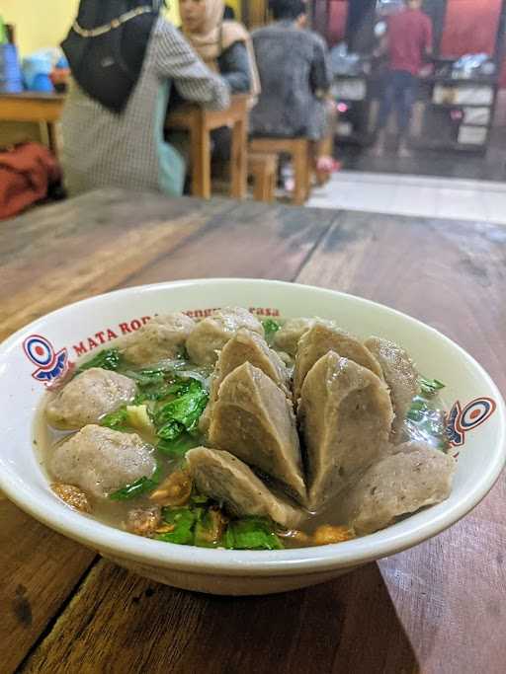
| the dumpling-shaped meatball at (341, 424) observed depth | 30 centimetres |
| measured depth of point (324, 374) | 31 centimetres |
| real distance the dumpling-shaped meatball at (341, 424) to the round meatball at (102, 460) | 9 centimetres |
| estimated depth of the round meatball at (102, 460) | 33 centimetres |
| farthest of point (154, 554) and point (257, 390) | point (257, 390) |
| point (319, 302) range from camera | 43 centimetres |
